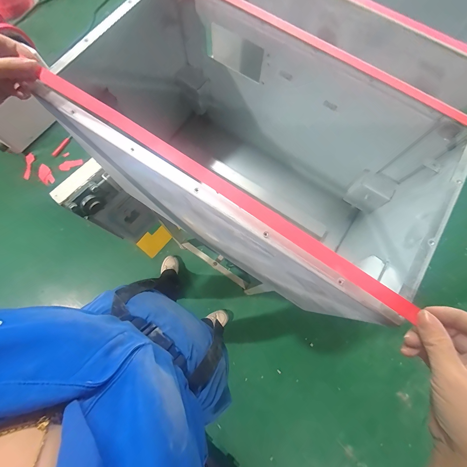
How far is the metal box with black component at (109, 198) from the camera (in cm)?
76.9
